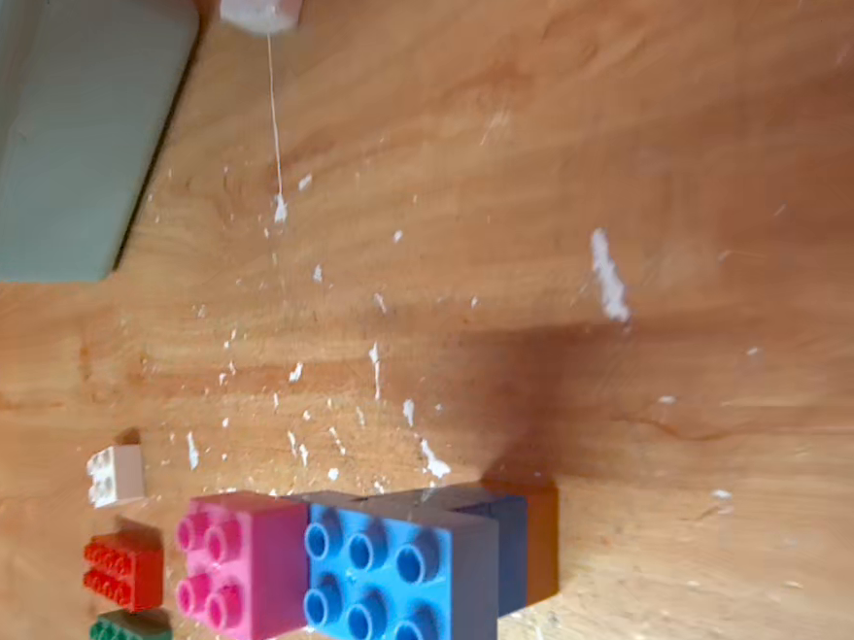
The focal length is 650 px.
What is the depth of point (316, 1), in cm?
31.2
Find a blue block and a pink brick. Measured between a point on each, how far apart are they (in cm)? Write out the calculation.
Blue block: at (401, 562), depth ≈ 15.1 cm
Pink brick: at (239, 529), depth ≈ 16.9 cm
Gap across the image ≈ 4.1 cm
Depth gap = 16.9 - 15.1 = 1.8 cm
Total distance = √(gap across the image² + depth gap²) = √(4.1² + 1.8²) = 4.5 cm
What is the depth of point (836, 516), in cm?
16.0
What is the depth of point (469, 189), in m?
0.243
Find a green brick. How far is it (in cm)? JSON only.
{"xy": [129, 639], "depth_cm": 38.3}
